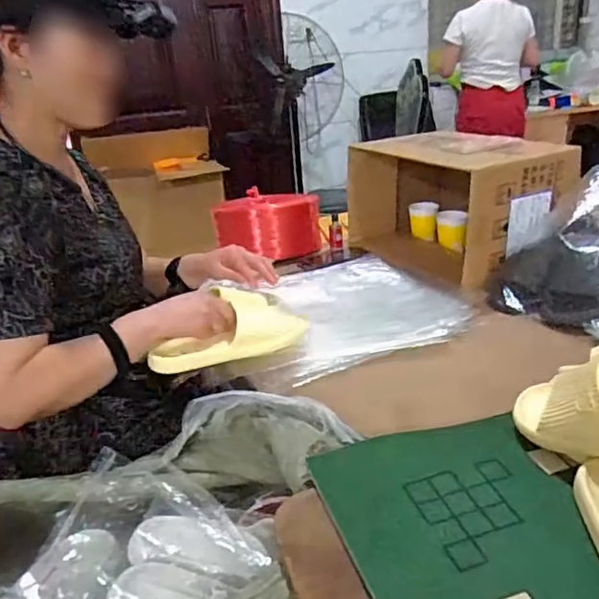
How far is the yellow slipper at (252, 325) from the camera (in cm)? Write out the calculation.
Edges: (147, 354), (307, 321)
Real span across the line of sight ~ 25.5 cm
Apparent span = sqrt((307 - 147)**2 + (354 - 321)**2) = 163 px
Focal length ~ 580 px
Depth = focal length * real span / apparent span = 580 * 25.5 / 163 = 90.7 cm
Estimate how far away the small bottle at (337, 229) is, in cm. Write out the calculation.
Edges: (336, 214), (336, 249)
Real span across the line of sight ~ 8.7 cm
Apparent span = 249 - 214 = 35 px
Depth = focal length * real span / apparent span = 580 * 8.7 / 35 = 144.2 cm
